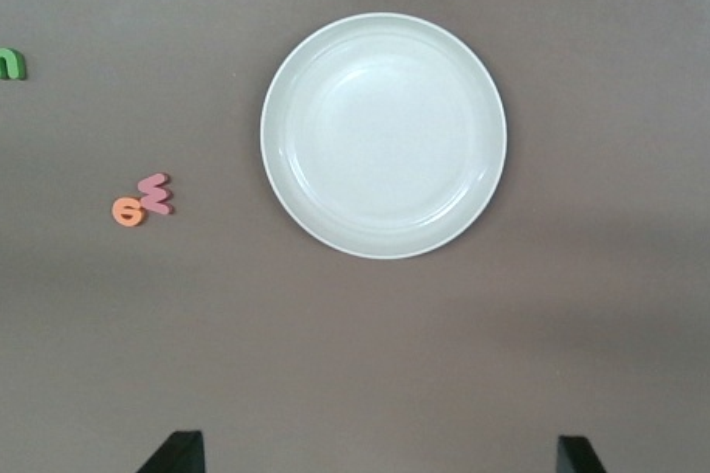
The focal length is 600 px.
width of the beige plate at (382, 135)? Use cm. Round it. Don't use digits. Twenty centimetres
